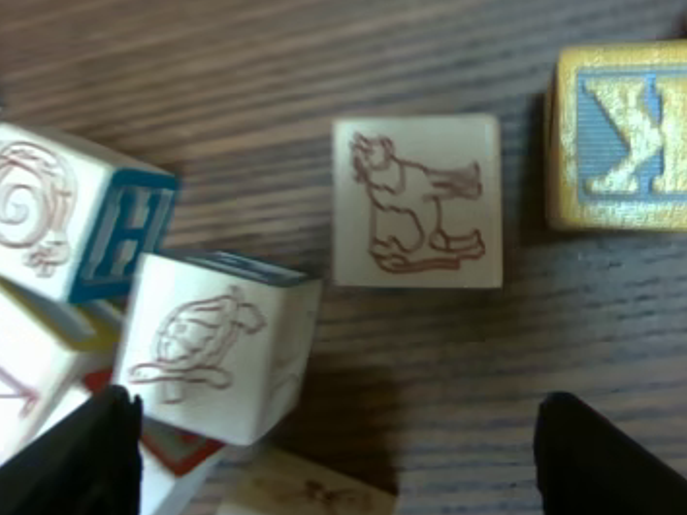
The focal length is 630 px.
Which way, right or left in the image, would the yellow cube at [647, 100] be shoved if the pale printed cube at [420, 173] were pushed straight into it?
right

To find the yellow cube at [647, 100] in a copy of this photo flipped top-to-bottom, should you look on the left or right?
right

